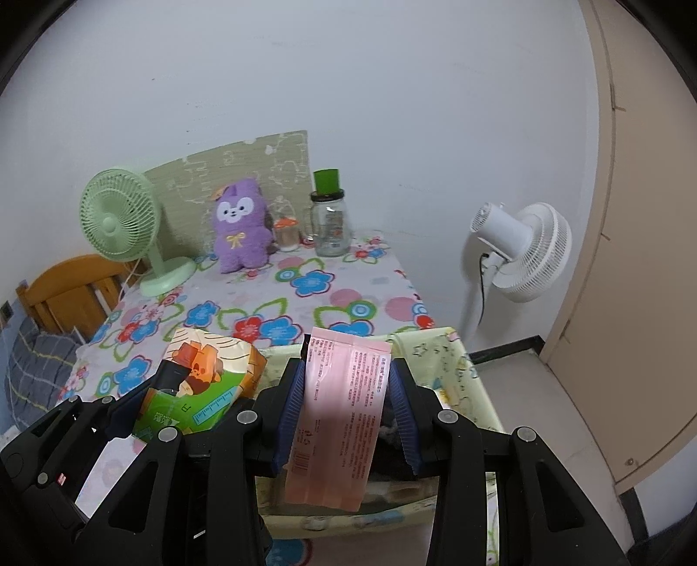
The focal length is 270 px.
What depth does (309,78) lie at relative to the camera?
0.470m

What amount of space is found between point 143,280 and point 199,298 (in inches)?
9.51

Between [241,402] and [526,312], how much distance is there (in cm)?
124.1

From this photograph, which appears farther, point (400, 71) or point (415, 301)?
point (400, 71)

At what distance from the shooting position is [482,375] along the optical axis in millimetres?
1119

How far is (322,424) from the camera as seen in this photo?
0.109m

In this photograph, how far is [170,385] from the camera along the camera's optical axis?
0.109 m

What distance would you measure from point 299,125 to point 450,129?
39.0 centimetres

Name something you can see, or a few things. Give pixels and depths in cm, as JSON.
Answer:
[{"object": "cloth-lined basket", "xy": [461, 370], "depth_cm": 20.4}, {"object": "pink packet", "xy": [340, 418], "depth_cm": 11.1}]

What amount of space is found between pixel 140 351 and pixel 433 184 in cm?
78.5

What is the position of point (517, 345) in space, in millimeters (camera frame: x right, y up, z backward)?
(867, -238, -1149)

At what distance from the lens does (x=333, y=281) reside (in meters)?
0.504

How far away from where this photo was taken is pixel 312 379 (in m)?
0.118

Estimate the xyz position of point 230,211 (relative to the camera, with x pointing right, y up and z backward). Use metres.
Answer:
(-0.263, 0.198, -0.549)

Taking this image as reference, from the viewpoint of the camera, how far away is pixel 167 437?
0.061 m

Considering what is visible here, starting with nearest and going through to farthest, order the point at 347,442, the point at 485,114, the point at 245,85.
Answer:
the point at 347,442 → the point at 245,85 → the point at 485,114

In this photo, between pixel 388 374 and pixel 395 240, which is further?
pixel 395 240

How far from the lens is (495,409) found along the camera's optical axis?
3.188 feet
